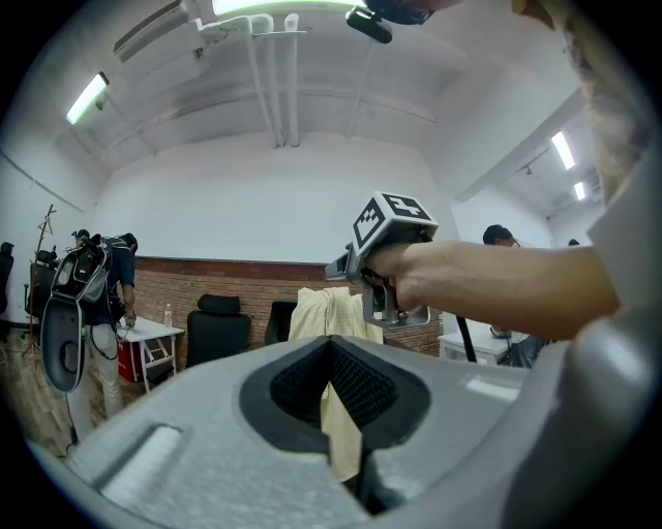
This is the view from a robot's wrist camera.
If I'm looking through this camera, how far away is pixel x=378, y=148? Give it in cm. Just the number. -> 172.1
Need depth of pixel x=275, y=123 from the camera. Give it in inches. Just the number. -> 49.3
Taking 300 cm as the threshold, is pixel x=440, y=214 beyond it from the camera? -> No.
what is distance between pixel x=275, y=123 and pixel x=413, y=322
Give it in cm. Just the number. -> 199.3
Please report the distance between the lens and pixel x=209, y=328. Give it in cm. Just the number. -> 100.5
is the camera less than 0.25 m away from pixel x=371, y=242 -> Yes.
